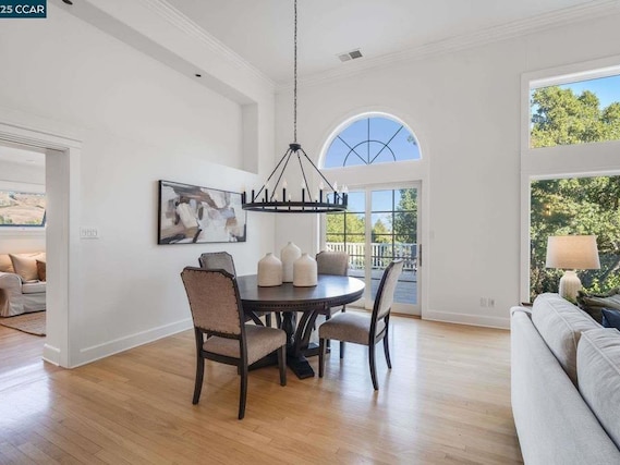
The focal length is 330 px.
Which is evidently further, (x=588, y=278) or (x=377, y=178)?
(x=377, y=178)

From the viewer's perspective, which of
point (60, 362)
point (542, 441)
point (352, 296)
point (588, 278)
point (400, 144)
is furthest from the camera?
point (400, 144)

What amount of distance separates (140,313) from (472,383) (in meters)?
3.40

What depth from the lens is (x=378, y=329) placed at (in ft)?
8.88

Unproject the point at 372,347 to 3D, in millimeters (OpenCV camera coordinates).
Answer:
(492, 908, 2543)

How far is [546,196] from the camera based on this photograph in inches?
154

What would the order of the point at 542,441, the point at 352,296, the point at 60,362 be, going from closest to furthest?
the point at 542,441 < the point at 352,296 < the point at 60,362

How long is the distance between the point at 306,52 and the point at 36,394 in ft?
15.4

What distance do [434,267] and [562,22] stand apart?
326cm

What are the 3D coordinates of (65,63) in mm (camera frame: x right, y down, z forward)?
(-2274, -1578, 3134)

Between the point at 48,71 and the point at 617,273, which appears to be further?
the point at 617,273

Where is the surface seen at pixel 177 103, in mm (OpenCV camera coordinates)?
(-1713, -1666, 4287)

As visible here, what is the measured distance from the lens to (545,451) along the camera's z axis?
104 centimetres

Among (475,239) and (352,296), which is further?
(475,239)

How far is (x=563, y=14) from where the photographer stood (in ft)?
11.8

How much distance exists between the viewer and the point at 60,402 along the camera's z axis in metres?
2.44

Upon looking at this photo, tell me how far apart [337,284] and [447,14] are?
3.36m

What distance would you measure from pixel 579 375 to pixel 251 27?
14.8 ft

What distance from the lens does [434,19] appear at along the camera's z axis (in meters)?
3.79

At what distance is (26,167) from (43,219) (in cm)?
102

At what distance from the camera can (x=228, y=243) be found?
480cm

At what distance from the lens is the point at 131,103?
374cm

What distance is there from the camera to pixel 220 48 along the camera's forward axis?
4.43 m
